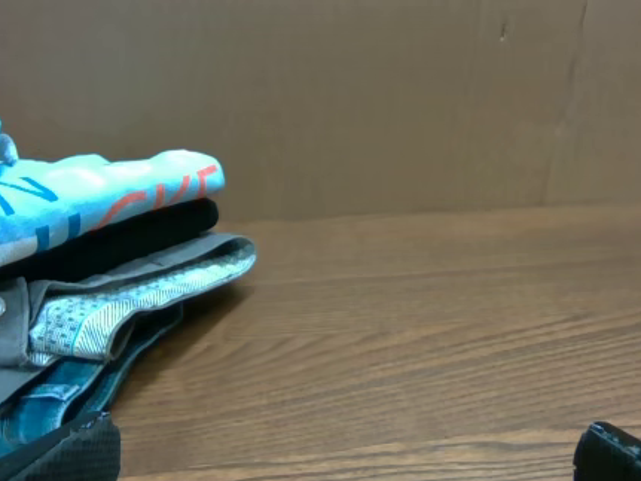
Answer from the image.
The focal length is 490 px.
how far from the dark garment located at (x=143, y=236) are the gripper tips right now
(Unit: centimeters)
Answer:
31.7
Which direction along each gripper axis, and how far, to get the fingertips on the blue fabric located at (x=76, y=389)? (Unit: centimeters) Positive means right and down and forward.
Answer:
[-16.5, 12.0, 15.7]
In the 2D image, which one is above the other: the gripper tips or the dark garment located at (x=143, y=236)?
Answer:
The dark garment located at (x=143, y=236).
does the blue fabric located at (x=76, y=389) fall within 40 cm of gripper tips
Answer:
Yes.
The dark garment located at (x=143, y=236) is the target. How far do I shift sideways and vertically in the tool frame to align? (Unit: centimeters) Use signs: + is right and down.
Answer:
[-15.7, 6.6]
